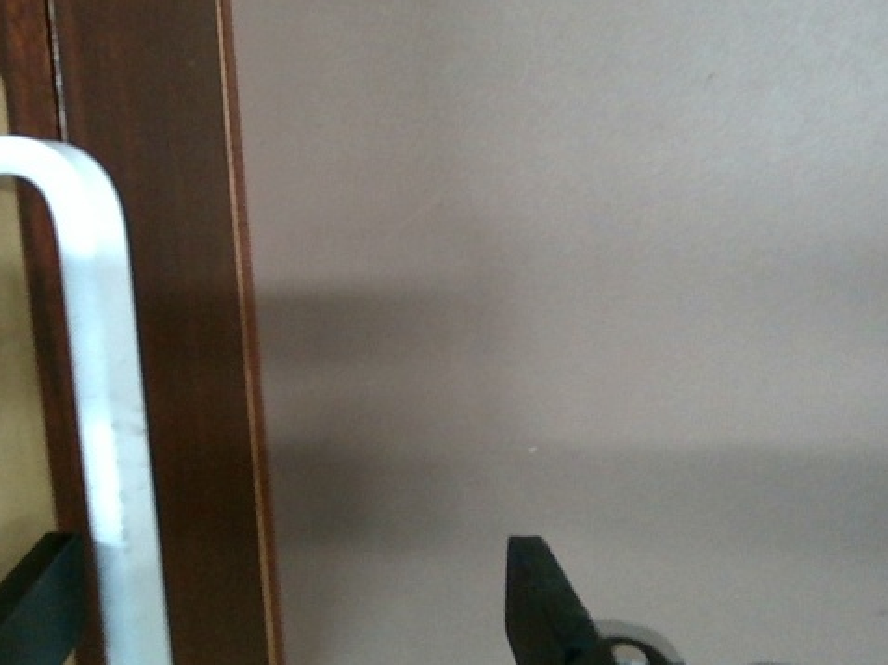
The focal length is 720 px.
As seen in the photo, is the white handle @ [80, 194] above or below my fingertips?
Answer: above
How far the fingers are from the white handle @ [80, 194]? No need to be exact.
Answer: about 10 centimetres
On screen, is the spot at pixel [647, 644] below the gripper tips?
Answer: yes
